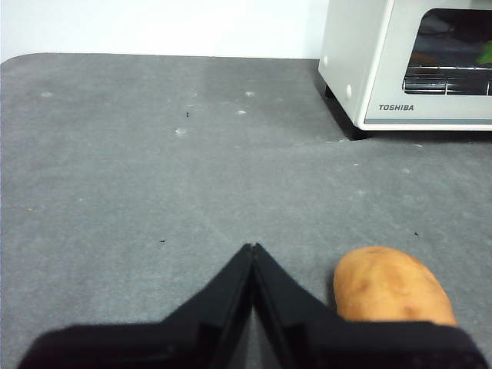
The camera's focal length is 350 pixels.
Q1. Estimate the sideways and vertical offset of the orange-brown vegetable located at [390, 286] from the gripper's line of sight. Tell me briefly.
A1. About 7.3 cm to the right and 4.6 cm down.

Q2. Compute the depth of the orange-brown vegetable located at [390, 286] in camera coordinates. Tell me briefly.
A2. That's 18.8 cm.

